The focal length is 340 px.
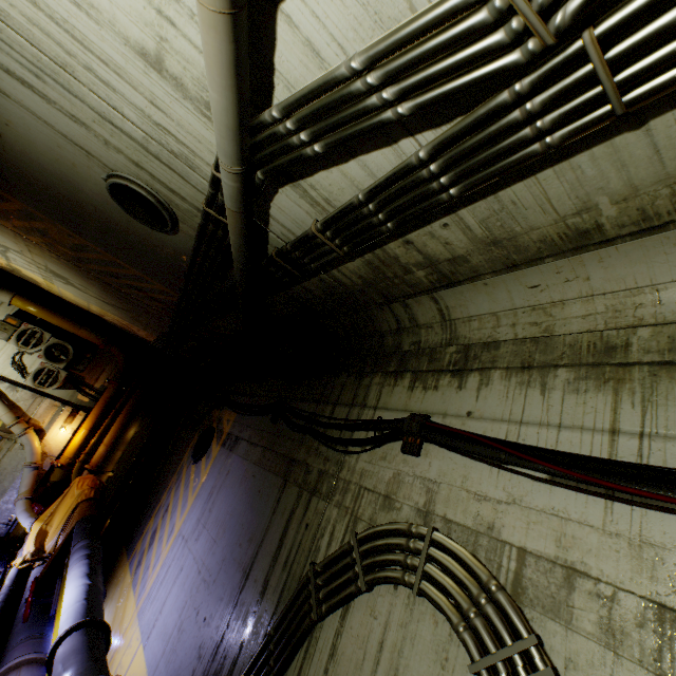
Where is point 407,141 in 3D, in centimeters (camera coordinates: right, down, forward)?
(44, -126, 216)

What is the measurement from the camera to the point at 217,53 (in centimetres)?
183

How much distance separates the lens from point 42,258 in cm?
800

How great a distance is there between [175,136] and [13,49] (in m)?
1.35

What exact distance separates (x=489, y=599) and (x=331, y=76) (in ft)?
10.5

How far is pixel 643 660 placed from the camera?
156cm

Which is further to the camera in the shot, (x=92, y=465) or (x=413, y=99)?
(x=92, y=465)

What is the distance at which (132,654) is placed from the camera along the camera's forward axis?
518 centimetres

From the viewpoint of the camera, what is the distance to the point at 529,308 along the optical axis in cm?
289

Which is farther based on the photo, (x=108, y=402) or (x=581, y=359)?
(x=108, y=402)

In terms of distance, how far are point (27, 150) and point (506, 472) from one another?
600 centimetres

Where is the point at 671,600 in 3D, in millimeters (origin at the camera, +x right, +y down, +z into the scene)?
(1567, 1235, 1590)

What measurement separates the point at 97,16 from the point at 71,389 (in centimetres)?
1303

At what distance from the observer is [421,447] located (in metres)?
3.10

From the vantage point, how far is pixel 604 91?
4.90 feet

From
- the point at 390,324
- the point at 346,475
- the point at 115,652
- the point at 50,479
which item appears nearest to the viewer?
the point at 346,475

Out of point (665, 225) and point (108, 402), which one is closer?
point (665, 225)

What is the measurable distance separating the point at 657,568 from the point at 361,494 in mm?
2199

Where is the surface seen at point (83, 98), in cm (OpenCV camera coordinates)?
(-217, -205, 289)

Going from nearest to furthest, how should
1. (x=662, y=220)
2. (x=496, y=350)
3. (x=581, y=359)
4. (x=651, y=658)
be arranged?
(x=651, y=658) < (x=662, y=220) < (x=581, y=359) < (x=496, y=350)

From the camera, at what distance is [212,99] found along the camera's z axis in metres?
2.10

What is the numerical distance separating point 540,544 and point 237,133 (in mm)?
3289

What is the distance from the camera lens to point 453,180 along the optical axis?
215 centimetres
